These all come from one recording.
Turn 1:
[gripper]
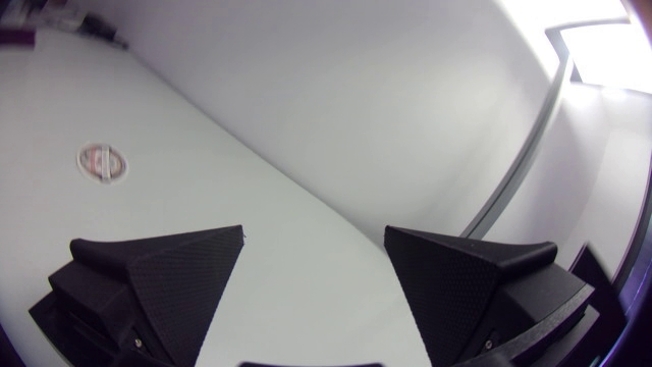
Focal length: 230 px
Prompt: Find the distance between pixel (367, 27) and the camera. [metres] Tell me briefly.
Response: Looks like 0.679 m.

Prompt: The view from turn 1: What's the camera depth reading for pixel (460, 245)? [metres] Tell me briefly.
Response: Close to 0.061 m.

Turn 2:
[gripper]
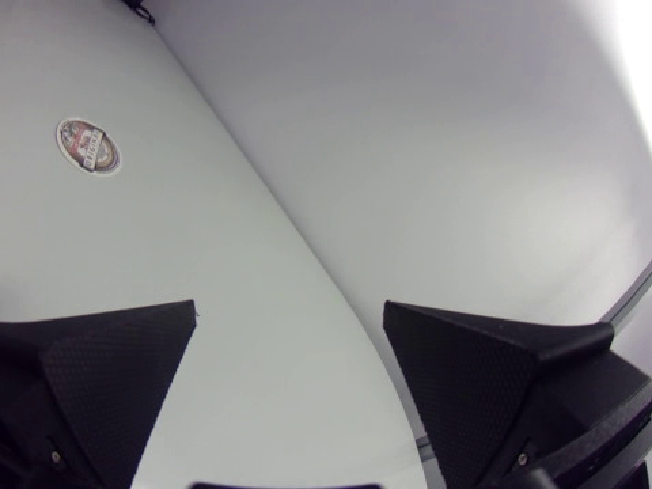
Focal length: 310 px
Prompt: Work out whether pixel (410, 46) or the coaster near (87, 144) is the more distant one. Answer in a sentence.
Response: Pixel (410, 46) sits farther back.

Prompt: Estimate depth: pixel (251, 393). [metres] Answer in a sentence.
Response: The depth is 0.306 m.

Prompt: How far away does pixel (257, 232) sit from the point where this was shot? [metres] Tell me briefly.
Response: 0.579 m from the camera.

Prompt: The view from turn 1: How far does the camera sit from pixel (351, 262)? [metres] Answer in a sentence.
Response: It's roughly 0.556 m from the lens.

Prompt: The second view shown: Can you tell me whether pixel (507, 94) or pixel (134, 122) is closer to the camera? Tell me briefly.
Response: Pixel (134, 122).

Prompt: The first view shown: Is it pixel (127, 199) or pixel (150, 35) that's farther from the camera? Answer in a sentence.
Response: Pixel (150, 35) is the more distant one.

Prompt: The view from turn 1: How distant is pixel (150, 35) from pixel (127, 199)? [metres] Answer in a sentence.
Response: My estimate is 0.893 m.

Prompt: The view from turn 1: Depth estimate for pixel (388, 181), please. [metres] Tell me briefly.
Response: Roughly 0.822 m.

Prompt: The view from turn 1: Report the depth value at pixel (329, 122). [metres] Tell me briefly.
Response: Roughly 0.773 m.

